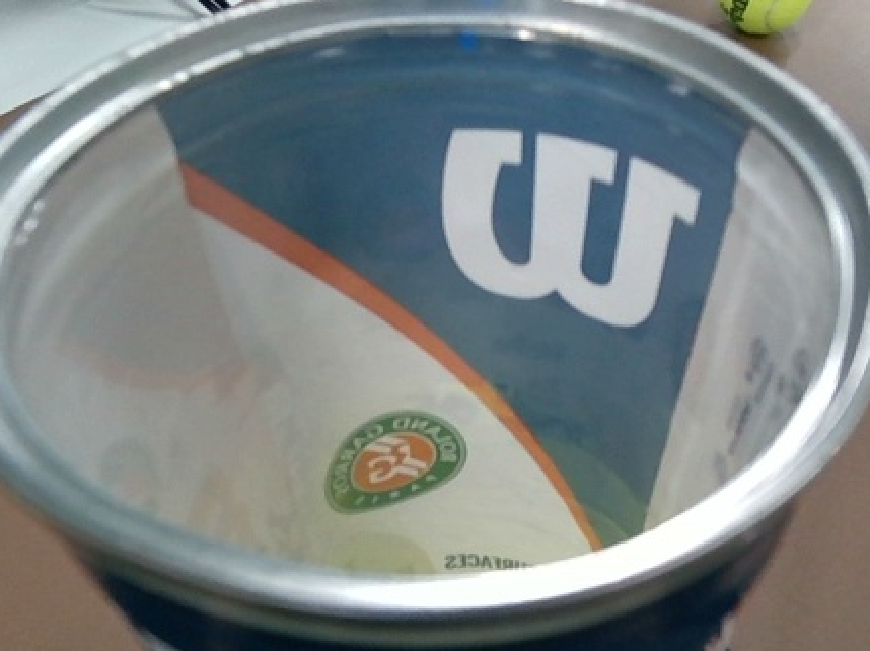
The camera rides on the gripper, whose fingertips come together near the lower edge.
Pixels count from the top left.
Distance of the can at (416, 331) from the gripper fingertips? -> about 2.7 in
